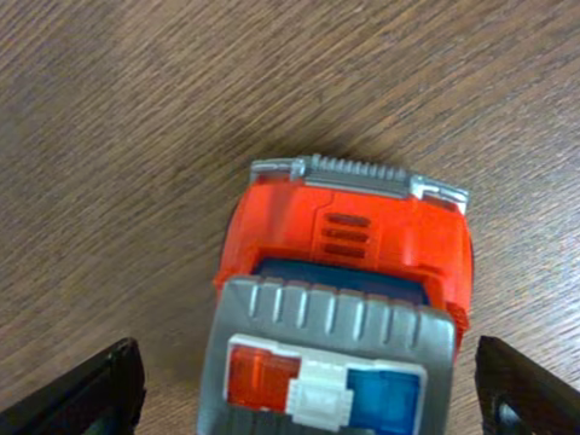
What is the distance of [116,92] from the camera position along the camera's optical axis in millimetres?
132

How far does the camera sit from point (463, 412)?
127 millimetres

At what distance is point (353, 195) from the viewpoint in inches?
3.20

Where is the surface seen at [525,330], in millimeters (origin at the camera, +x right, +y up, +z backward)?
(73, -35, -120)

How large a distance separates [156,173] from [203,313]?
0.168ft

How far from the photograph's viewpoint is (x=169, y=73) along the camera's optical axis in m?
0.128

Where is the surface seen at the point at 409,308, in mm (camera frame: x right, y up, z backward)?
(18, -14, -60)

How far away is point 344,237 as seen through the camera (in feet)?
0.256

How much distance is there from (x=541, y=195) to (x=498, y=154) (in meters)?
0.018

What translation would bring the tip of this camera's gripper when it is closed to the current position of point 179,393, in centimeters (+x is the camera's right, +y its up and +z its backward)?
(-4.3, -3.1, -5.1)

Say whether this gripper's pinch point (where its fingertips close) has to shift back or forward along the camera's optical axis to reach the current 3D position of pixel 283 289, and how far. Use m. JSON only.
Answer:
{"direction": "back", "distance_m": 0.032}

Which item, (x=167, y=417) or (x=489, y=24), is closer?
(x=489, y=24)

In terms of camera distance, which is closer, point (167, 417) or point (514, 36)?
point (514, 36)

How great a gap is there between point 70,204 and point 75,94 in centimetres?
3.8

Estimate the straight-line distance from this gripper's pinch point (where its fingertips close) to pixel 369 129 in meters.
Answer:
0.070

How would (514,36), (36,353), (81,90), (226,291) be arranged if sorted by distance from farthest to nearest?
1. (36,353)
2. (81,90)
3. (514,36)
4. (226,291)

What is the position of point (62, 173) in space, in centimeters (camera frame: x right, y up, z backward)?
(-8.1, 1.6, -14.0)

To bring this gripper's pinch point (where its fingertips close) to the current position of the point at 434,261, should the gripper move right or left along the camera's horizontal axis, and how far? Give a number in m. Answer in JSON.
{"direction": "right", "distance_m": 0.027}

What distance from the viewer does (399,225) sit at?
78mm

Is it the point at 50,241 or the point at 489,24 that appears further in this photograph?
the point at 50,241

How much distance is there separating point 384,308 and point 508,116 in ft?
0.274

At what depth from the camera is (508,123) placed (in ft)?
0.368

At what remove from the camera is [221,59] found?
0.124 meters

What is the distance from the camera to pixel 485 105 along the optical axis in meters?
0.113

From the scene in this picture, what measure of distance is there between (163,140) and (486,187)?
10.4 centimetres

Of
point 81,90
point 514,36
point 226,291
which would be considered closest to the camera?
point 226,291
